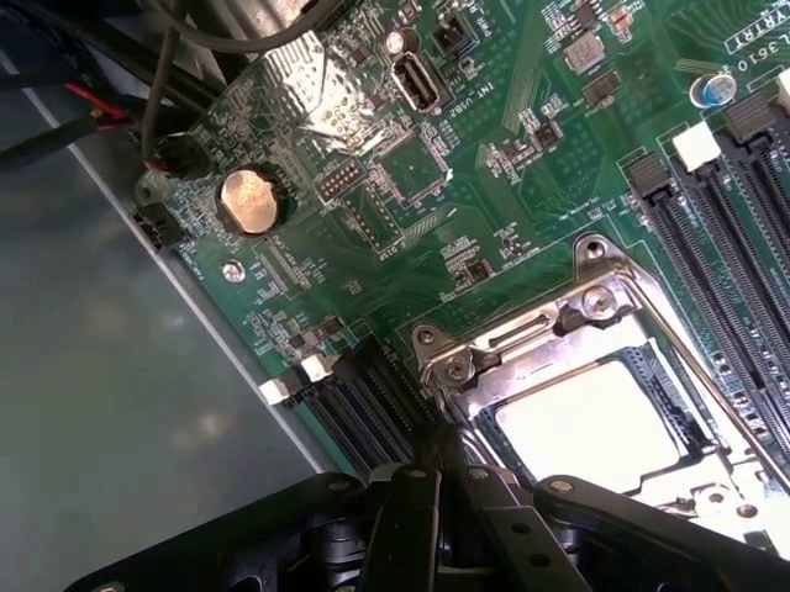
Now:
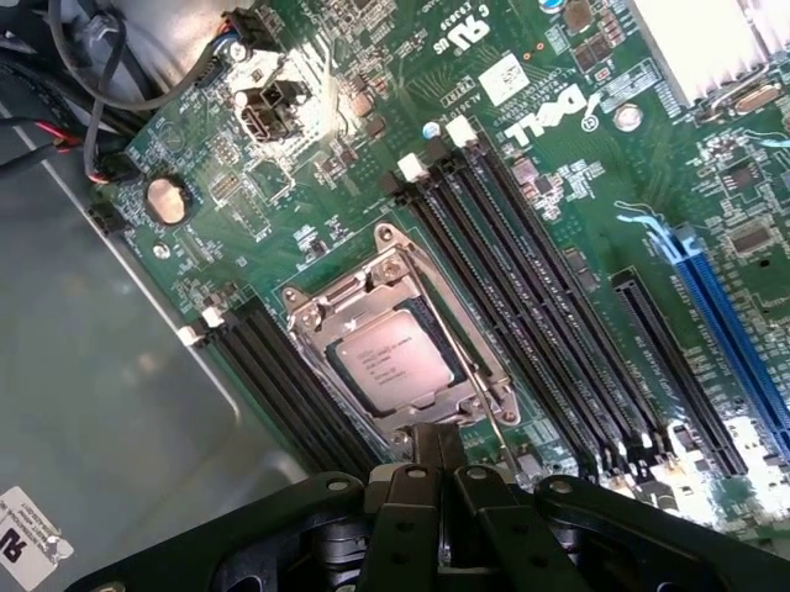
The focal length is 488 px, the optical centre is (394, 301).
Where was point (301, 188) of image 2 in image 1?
[462, 182]
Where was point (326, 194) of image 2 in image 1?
[502, 191]
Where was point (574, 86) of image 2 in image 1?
out of view
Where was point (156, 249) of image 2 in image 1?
[225, 269]
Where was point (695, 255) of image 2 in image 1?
out of view
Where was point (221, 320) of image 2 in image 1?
[329, 371]
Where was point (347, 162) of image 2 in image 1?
[545, 143]
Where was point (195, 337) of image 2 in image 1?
[285, 393]
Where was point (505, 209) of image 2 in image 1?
out of view
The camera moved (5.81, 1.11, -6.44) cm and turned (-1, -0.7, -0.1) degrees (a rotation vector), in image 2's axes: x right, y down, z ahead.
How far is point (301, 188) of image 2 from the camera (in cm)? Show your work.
Same point in image 1: (462, 182)
Lens distortion: small
Without the rotation = (462, 182) rotated by (1, 0.7, 0.1) degrees = (469, 173)
Disparity in x = 469 - 301 = 168 px
Pixels from centre = 469 - 394 = 75 px
Depth = (focal length × move right - pixels from centre × move ahead) / disparity = (488 × 5.81 - 75 × (-6.44)) / 168 = (2835.28 - (-483)) / 168 = 3318.28 / 168 = 19.8 cm
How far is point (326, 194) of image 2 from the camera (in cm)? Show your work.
Same point in image 1: (502, 191)
Lens distortion: small
Without the rotation = (502, 191) rotated by (1, 0.7, 0.1) degrees = (509, 182)
Disparity in x = 509 - 326 = 183 px
Pixels from centre = 509 - 394 = 115 px
Depth = (focal length × move right - pixels from centre × move ahead) / disparity = (488 × 5.81 - 115 × (-6.44)) / 183 = (2835.28 - (-740.6)) / 183 = 3575.88 / 183 = 19.5 cm
